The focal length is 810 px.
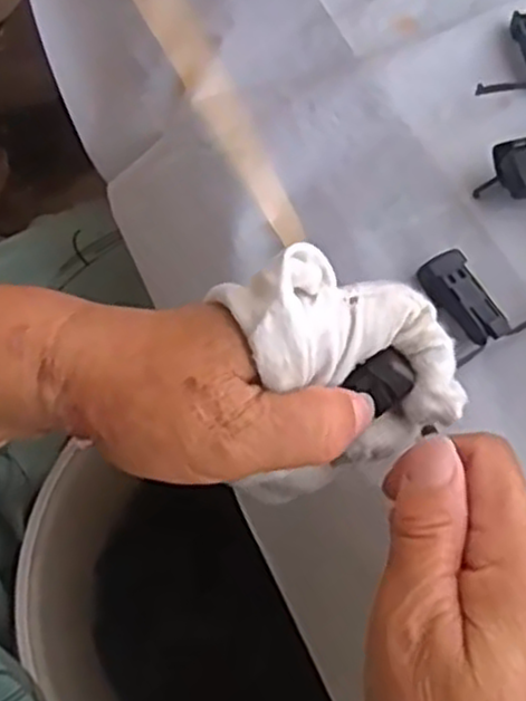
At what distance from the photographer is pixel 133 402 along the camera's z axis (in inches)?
9.80

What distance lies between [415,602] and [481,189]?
0.216m

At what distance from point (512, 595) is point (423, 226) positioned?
0.191 metres

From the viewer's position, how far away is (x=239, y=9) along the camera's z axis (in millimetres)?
421

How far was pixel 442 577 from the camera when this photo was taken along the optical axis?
9.48 inches

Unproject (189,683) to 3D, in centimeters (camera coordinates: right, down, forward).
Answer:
(-5.3, 24.5, 65.8)

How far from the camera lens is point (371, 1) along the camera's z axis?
432 millimetres

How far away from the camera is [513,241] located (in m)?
0.374

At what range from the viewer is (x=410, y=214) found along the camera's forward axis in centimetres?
37.7

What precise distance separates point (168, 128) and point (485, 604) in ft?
0.902

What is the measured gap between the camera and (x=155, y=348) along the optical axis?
9.97 inches

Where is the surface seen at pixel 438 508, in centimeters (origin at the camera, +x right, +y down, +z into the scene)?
(5.3, 4.6, 24.7)

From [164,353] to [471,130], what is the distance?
0.747 ft

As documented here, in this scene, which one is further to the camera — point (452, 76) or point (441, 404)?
point (452, 76)

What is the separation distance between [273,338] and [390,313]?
46mm

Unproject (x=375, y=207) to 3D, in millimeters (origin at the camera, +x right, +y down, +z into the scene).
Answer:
(55, -70, 379)

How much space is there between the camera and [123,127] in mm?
423

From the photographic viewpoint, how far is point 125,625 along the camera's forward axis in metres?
0.663
